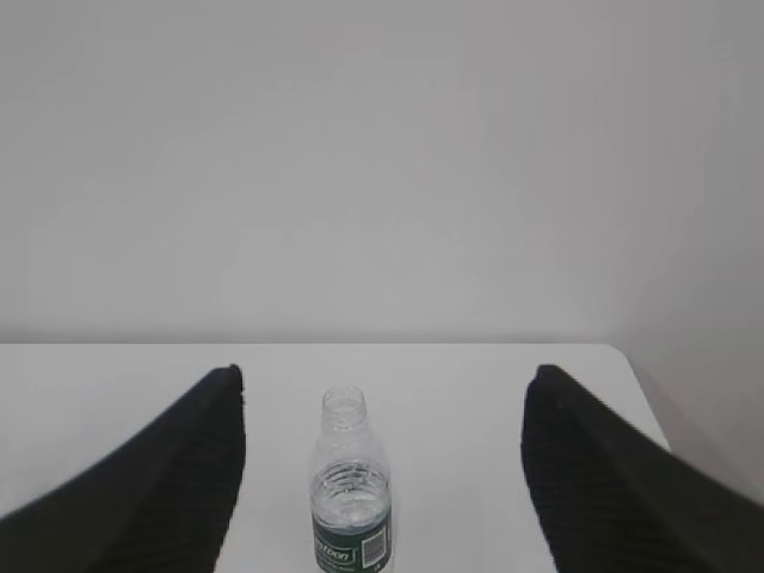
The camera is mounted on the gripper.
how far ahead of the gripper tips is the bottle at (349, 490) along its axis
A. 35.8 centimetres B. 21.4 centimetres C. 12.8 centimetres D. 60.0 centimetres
B

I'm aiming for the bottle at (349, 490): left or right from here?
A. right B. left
B

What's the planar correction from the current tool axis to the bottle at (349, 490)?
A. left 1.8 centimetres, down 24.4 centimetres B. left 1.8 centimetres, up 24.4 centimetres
A

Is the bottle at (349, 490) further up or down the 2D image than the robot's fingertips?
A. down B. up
A

